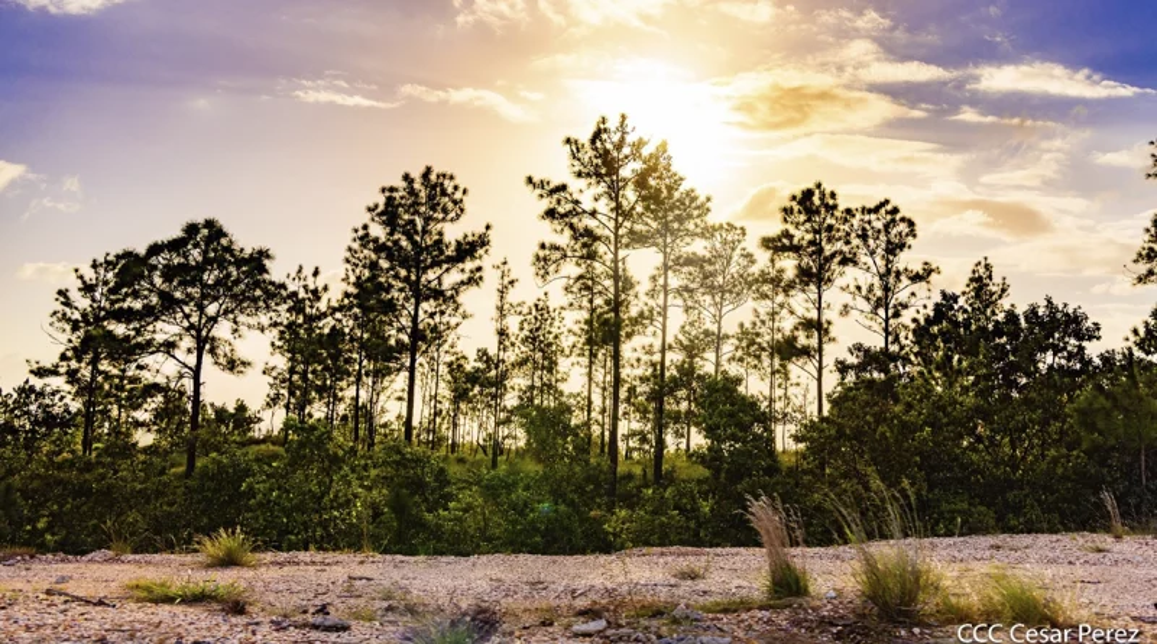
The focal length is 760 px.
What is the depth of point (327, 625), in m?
6.434
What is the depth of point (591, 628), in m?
6.363
